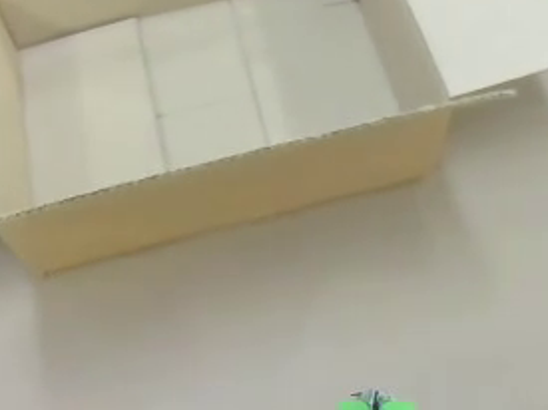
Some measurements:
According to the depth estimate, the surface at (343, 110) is sixty-five centimetres from the camera.
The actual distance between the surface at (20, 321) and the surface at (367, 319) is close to twenty-eight centimetres.
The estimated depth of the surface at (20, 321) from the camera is fifty-seven centimetres.
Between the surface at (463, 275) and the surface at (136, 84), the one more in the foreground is the surface at (463, 275).
